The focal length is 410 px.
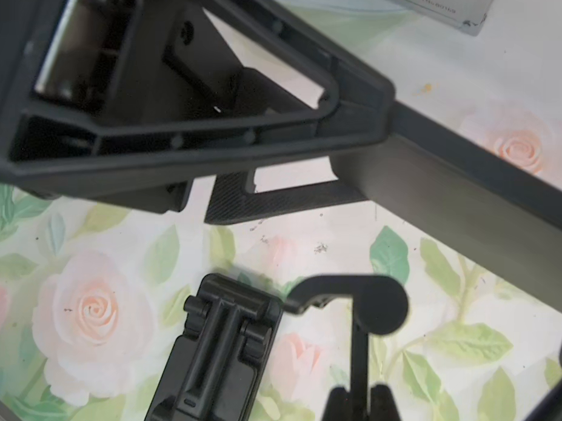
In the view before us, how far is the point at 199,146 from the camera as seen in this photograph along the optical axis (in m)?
0.100

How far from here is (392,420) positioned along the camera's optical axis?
0.077 m

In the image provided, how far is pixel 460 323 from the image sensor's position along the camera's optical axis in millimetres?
293

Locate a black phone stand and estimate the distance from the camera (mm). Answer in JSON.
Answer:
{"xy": [214, 371], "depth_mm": 316}

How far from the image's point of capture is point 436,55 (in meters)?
0.312

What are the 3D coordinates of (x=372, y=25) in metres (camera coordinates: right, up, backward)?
(0.080, 0.148, -0.329)

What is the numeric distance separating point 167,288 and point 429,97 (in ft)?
0.851

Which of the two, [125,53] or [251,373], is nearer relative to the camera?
[125,53]

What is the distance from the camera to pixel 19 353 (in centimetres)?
39.9

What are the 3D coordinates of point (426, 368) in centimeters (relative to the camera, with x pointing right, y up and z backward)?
(11.0, -10.9, -29.9)

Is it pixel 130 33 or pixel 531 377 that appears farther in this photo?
pixel 531 377

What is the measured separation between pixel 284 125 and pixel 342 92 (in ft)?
0.050

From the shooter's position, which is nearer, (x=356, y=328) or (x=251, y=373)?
(x=356, y=328)

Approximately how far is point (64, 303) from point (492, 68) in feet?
1.313

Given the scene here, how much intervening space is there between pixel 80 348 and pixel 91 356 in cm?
1.2

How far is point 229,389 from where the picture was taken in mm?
321

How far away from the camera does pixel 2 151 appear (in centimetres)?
9.4

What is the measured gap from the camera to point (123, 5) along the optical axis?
0.343ft
